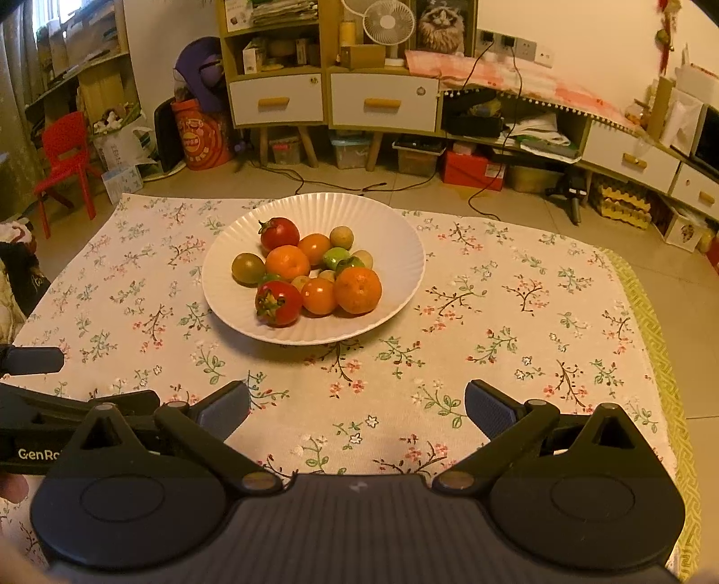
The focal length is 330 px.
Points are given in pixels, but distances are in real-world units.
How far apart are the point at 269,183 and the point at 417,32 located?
82.6 cm

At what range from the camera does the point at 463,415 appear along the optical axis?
0.758 ft

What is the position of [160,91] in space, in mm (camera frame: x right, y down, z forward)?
(-1015, -1106, 1238)

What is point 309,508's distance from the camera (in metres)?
0.049

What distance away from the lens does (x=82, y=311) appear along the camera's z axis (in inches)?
12.28

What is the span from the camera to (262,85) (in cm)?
96.9

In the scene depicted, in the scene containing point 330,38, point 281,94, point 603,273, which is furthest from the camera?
point 281,94

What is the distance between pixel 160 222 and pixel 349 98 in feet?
2.752

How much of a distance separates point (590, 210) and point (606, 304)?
41.76 inches

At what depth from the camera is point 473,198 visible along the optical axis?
3.508ft

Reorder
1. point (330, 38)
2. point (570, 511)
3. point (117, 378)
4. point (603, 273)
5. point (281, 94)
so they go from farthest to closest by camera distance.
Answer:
point (281, 94)
point (330, 38)
point (603, 273)
point (117, 378)
point (570, 511)

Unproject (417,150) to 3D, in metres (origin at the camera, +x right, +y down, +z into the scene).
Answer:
(0.213, -0.550, 1.079)

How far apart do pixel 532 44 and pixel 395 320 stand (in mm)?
1315

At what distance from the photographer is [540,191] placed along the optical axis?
1094 mm

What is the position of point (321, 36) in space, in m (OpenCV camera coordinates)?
(-0.114, -0.878, 0.824)

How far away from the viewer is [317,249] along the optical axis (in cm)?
32.4

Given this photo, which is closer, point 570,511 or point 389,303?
point 570,511

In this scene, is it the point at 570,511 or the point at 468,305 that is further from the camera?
the point at 468,305

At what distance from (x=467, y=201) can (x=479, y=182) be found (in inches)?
4.87

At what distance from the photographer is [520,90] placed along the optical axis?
2.676 feet

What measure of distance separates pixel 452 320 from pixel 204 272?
0.232m

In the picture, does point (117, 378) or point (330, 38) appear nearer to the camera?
point (117, 378)

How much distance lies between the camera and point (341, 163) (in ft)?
3.936
